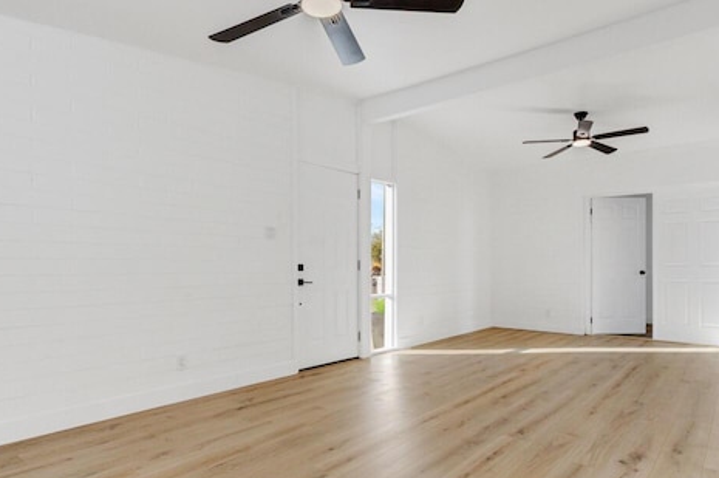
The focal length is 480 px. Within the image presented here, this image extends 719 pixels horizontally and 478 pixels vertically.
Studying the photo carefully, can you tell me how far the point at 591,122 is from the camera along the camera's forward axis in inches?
209

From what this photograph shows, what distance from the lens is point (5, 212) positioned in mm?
3287

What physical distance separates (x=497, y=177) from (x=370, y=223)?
3592 millimetres

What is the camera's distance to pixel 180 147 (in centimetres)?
416

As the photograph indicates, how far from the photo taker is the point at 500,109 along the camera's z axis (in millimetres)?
5468

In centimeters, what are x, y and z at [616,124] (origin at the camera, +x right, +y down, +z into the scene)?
(318, -141, 591)

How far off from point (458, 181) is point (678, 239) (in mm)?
3191

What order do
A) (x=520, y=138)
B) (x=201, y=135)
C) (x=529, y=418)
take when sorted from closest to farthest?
1. (x=529, y=418)
2. (x=201, y=135)
3. (x=520, y=138)

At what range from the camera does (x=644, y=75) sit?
4436 mm

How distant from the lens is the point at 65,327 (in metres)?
3.49

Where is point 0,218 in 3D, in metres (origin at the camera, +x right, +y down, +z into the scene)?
(-2.37, -0.13, 3.27)

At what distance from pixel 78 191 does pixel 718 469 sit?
445cm

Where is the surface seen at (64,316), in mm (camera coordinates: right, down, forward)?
(-2104, 556, 3487)

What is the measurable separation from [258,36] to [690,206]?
616 centimetres

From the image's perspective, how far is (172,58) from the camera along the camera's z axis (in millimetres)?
4135

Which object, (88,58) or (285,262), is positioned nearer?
(88,58)

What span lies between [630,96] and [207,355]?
4.89 meters

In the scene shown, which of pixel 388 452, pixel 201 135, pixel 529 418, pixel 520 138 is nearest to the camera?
pixel 388 452

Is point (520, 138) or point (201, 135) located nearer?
point (201, 135)

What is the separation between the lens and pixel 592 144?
5.59 m

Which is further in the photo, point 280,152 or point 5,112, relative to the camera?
point 280,152

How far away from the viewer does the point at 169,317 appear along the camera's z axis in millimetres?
4019

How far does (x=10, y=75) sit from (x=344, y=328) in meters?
3.72
